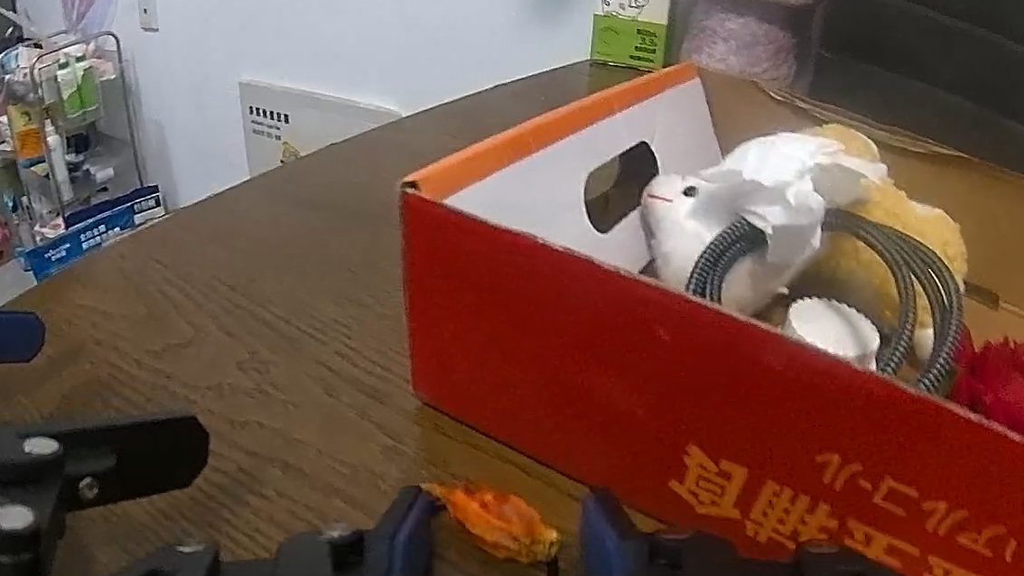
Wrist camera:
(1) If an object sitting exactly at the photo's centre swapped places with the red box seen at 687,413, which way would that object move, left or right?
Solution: Right
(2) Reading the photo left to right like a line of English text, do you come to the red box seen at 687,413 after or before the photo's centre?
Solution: After
